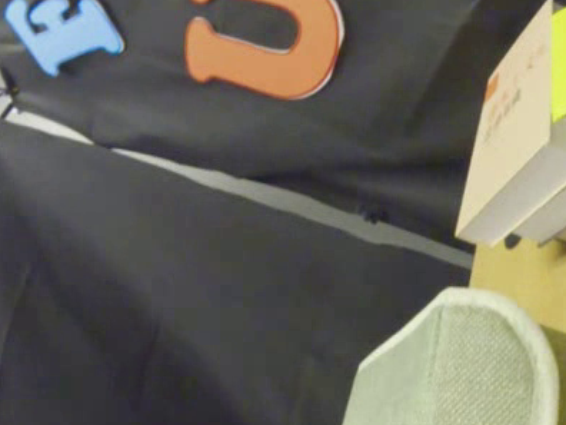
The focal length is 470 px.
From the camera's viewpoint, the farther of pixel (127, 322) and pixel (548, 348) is pixel (127, 322).
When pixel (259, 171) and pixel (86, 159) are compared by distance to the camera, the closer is pixel (259, 171).
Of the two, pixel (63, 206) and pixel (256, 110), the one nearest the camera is pixel (256, 110).
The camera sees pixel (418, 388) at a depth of 152 mm.
